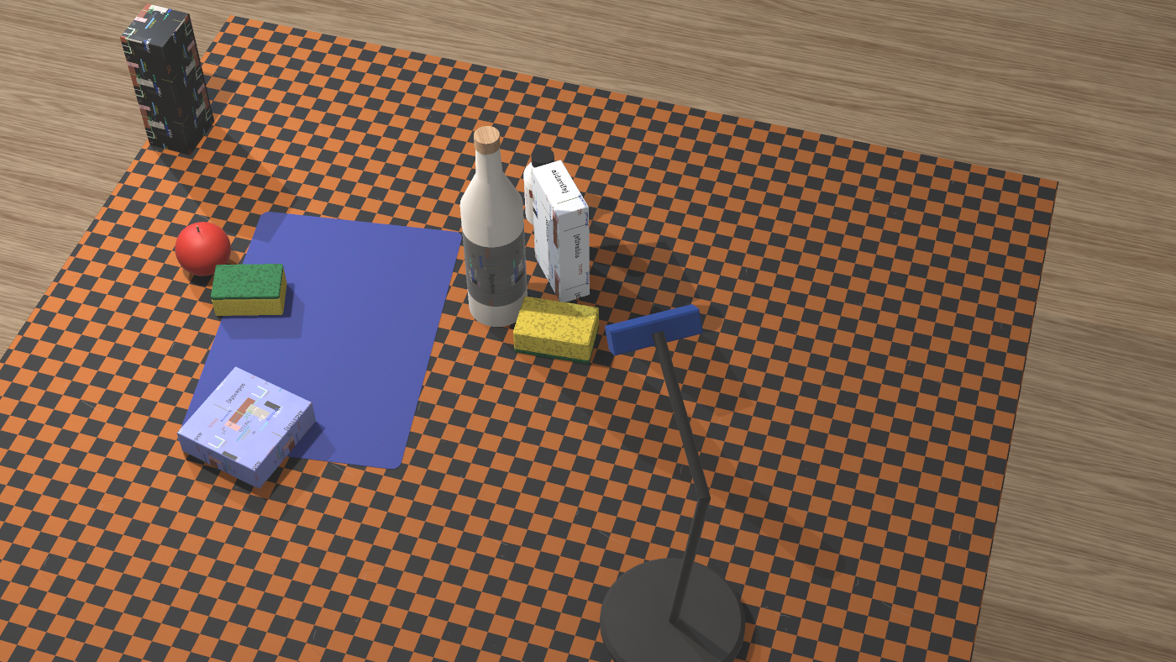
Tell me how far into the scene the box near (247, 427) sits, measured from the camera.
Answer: Along the camera's viewing axis, the box near (247, 427) is 2.07 m out.
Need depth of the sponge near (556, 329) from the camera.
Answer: Seen from the camera, the sponge near (556, 329) lies at a depth of 2.16 m.
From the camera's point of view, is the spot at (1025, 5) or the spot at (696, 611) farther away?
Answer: As for the spot at (696, 611) and the spot at (1025, 5), the farther away is the spot at (1025, 5).
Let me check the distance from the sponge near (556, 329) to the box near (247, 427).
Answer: The distance separating the sponge near (556, 329) and the box near (247, 427) is roughly 0.40 m.
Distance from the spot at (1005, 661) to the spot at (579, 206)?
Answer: From the spot at (579, 206) to the spot at (1005, 661) it is 1.17 m.
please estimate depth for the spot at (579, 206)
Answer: Measured from the camera, the spot at (579, 206) is 2.13 m away.
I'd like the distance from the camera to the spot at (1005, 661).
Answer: The spot at (1005, 661) appears at a camera distance of 2.79 m.
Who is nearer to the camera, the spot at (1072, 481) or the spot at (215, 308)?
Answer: In the comparison between the spot at (1072, 481) and the spot at (215, 308), the closer to the camera is the spot at (215, 308).
